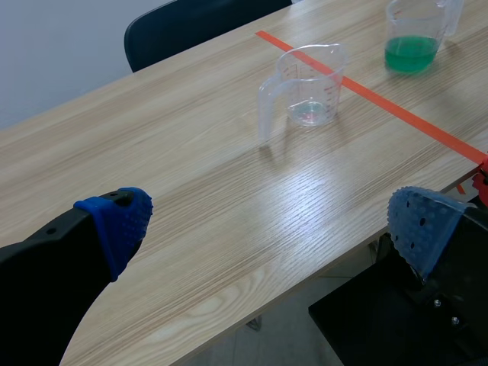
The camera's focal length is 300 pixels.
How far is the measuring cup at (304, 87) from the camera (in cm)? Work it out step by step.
Real size ≈ 11.2 cm
Endpoints: (258, 101), (342, 77)
Size in pixels = √((342 − 258)² + (101 − 77)²) = 87 px
Distance from the camera = focal length × real size ÷ size in pixels = 300 × 11.2 ÷ 87 = 38.6 cm
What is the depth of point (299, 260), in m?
0.314
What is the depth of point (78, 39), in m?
0.849
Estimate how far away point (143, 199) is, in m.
0.101
